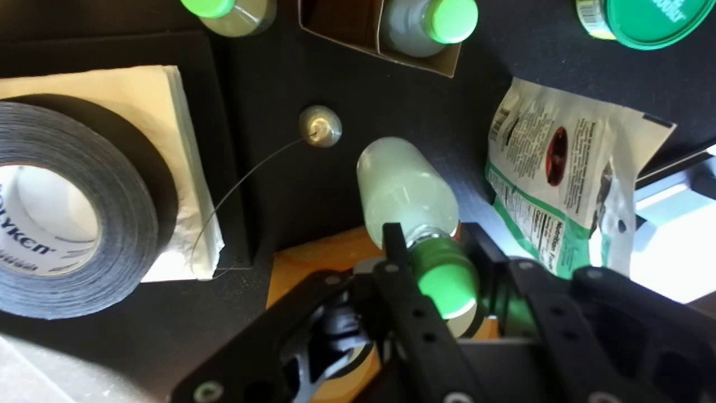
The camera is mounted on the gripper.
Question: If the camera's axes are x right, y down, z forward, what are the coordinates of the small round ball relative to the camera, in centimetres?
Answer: -3.7, -7.2, 37.8

